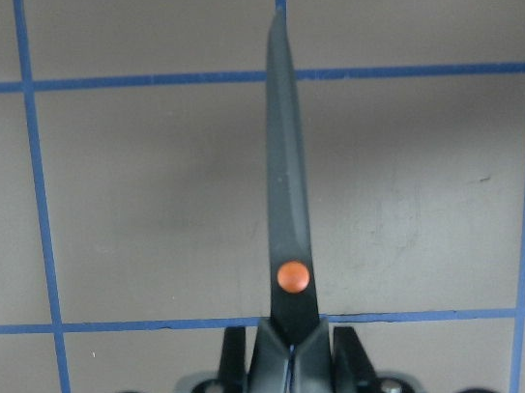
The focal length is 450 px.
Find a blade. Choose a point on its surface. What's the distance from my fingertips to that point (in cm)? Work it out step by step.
Where the fingertips would meet: pixel (288, 387), depth ~ 16.0 cm
Blade: pixel (293, 310), depth ~ 13.8 cm
Forward = object depth - fingertip depth = 13.8 - 16.0 = -2.2 cm
Right of the fingertips ~ 0.0 cm
Down from the fingertips ~ -3.2 cm
Distance = sqrt(forward**2 + right**2 + down**2) = sqrt((-2.2)**2 + 0.0**2 + (-3.2)**2) = 3.9 cm
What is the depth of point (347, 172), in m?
0.439
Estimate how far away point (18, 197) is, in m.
0.445
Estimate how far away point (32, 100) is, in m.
0.432
